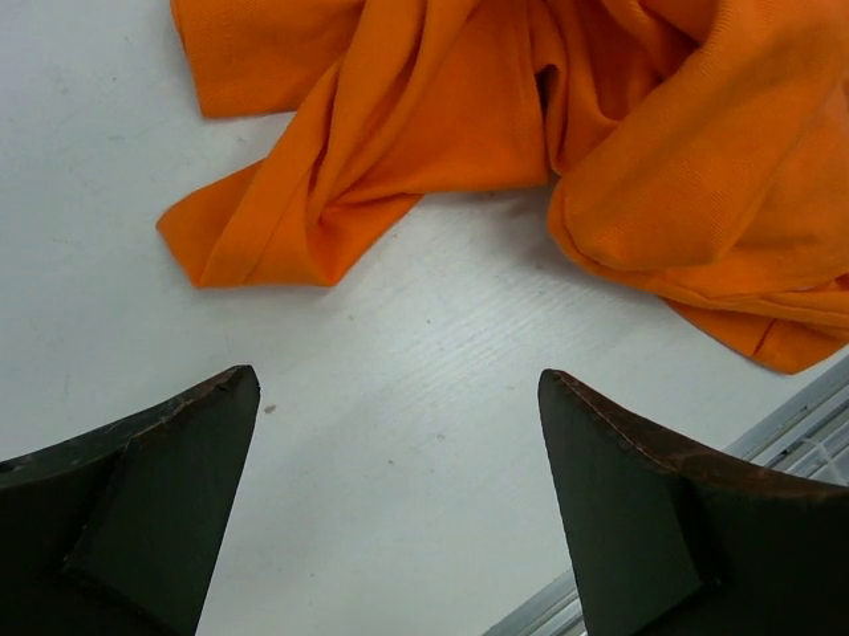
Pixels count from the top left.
lateral correction for the cloth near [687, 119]:
right
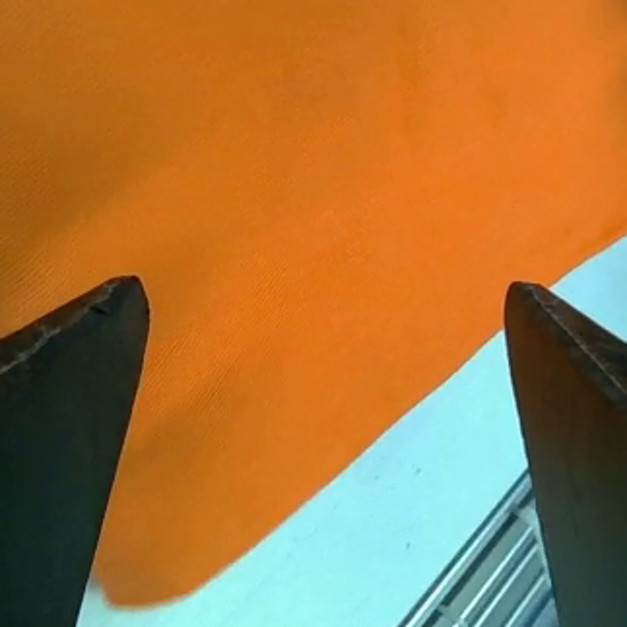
lateral correction for the cloth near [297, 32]:
left
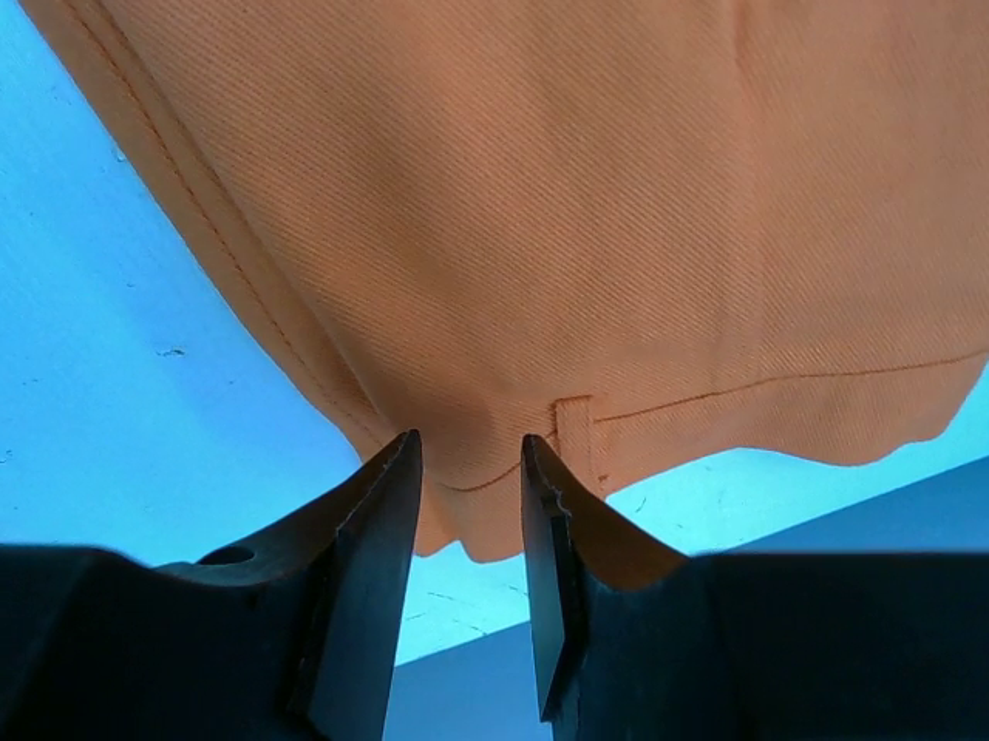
lateral correction for the cloth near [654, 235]:
right
